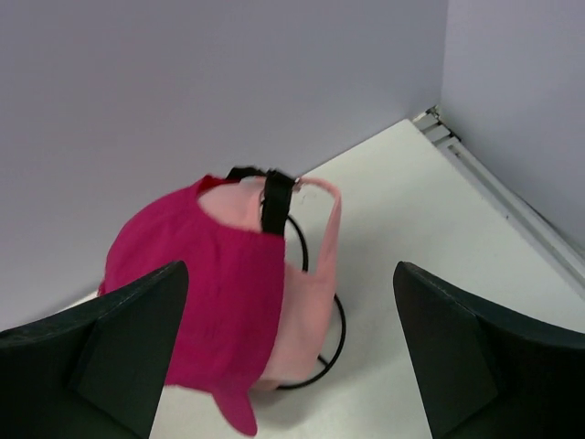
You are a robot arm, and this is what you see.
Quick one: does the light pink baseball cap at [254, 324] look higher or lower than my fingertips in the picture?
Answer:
Lower
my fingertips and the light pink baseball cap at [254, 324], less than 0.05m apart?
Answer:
No
